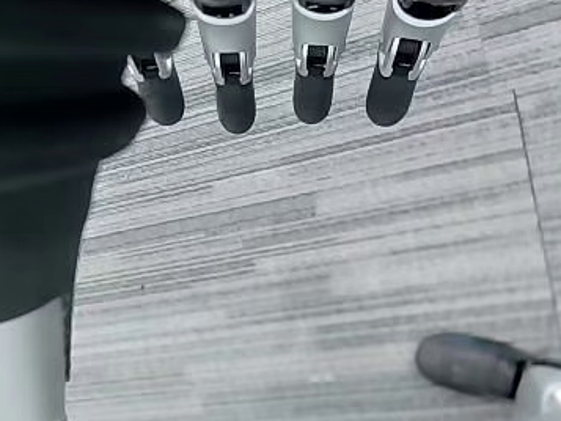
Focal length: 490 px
farther object (the point at (363, 132) | the point at (107, 115)):
The point at (363, 132).
3D distance between the point at (107, 115) and the point at (96, 43):
0.009 m.
depth to the point at (200, 300):
0.654 m.
the point at (96, 43) depth value:
0.053 m.
